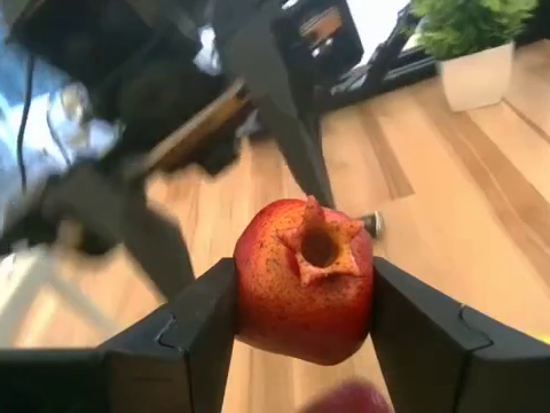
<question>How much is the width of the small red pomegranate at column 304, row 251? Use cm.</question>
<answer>3.4 cm.</answer>
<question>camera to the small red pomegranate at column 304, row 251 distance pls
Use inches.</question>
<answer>3.8 in.</answer>
